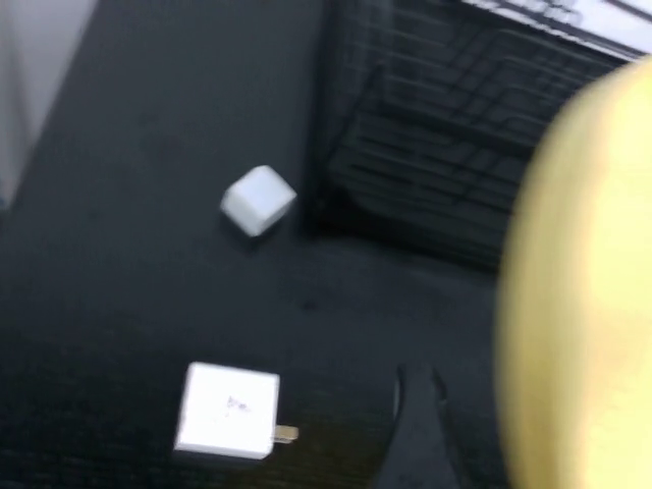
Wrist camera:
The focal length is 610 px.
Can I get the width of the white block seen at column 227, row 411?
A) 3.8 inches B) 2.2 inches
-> B
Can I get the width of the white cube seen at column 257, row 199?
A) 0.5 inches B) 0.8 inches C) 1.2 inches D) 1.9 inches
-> D
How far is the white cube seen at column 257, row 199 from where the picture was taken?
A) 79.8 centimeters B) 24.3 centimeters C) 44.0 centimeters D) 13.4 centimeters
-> C
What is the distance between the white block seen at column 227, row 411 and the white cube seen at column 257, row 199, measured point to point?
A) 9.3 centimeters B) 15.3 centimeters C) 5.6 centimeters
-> B
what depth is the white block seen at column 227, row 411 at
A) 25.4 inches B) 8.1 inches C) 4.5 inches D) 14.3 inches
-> D
